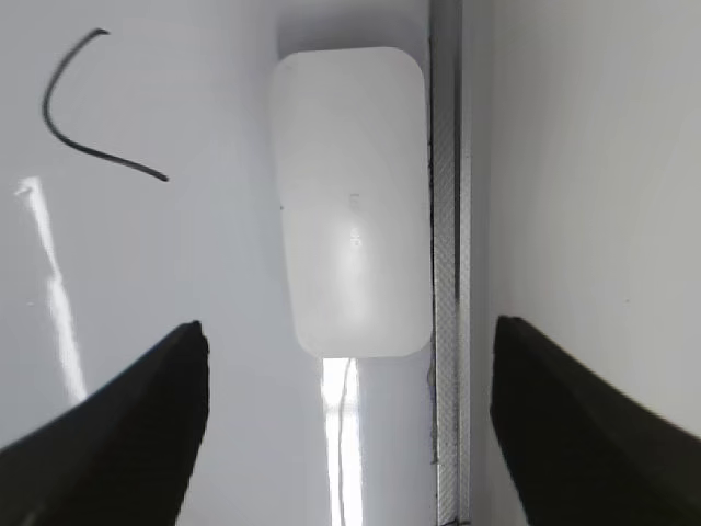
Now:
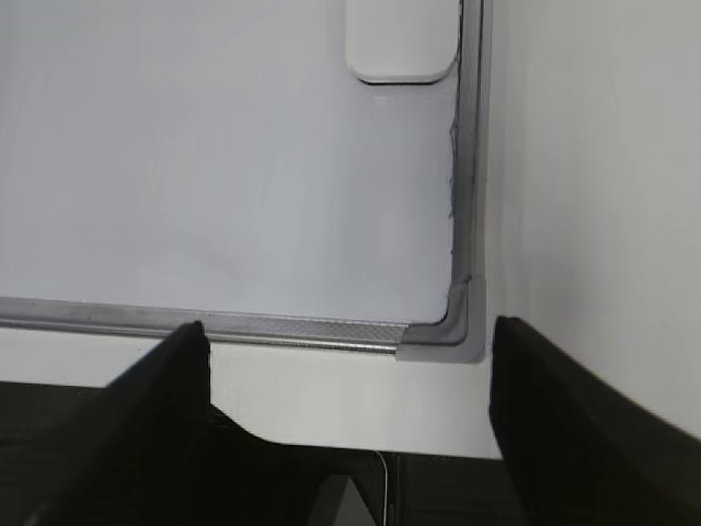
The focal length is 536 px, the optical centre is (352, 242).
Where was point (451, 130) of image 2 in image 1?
[428, 377]
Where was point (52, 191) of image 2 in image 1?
out of view
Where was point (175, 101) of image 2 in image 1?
[97, 351]
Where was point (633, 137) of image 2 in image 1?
[628, 359]
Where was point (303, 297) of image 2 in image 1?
out of view
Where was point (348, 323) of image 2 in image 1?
out of view
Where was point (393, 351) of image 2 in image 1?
out of view
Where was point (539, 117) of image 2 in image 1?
hidden
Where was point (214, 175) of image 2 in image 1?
hidden
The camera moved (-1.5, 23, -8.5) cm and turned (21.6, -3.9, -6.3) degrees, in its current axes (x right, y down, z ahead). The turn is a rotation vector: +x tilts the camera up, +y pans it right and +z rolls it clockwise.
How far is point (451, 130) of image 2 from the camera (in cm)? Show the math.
Same point in image 1: (428, 377)
Lens distortion: small
Without the rotation = (428, 377) rotated by (-21.6, 3.9, 6.3) degrees = (454, 643)
Parallax in y = 643 − 130 = 513 px
Pixels from centre = 643 − 242 = 401 px
Depth = (focal length × move down − pixels from centre × move ahead) / parallax = (536 × 23 − 401 × (-8.5)) / 513 = (12328 − (-3408.5)) / 513 = 15736.5 / 513 = 30.7 cm
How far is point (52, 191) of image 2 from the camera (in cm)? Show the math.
Same point in image 1: out of view, so can't triangulate
Estimated depth ≈ 33.7 cm
